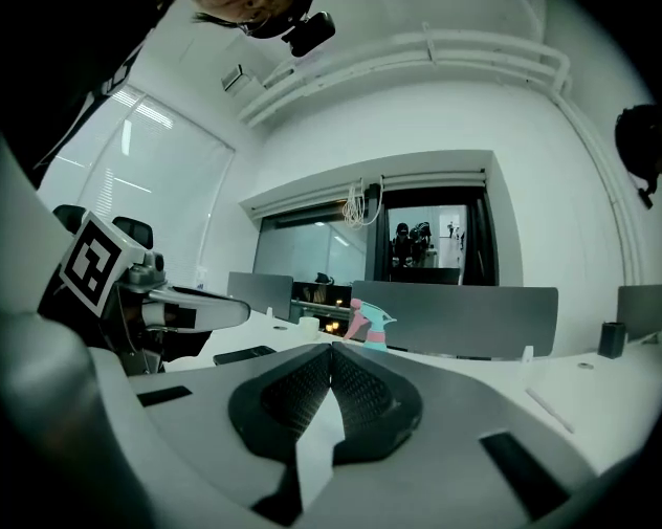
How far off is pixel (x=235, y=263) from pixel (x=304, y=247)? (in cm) ~78.0 centimeters
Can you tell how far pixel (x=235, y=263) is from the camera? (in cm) Close to 156.7 centimeters.
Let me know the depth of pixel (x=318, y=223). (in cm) Roughly 164.8 centimeters from the viewpoint.
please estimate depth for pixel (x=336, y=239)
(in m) 1.518 meters, roughly.
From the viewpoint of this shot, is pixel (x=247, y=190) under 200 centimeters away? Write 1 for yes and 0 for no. 1
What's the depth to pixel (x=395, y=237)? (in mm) Depth: 1294 millimeters.
